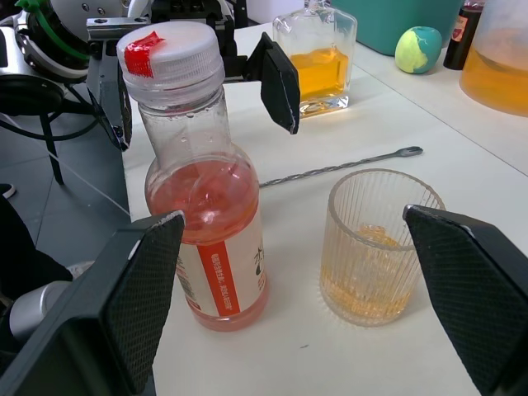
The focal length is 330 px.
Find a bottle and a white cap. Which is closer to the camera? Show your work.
Bottle: at (200, 175), depth ≈ 15.0 cm
White cap: at (176, 70), depth ≈ 11.2 cm
Comparison: 11.2 < 15.0
Closer to the camera: white cap
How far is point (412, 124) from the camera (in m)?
0.414
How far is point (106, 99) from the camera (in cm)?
13.7
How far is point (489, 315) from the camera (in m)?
0.066
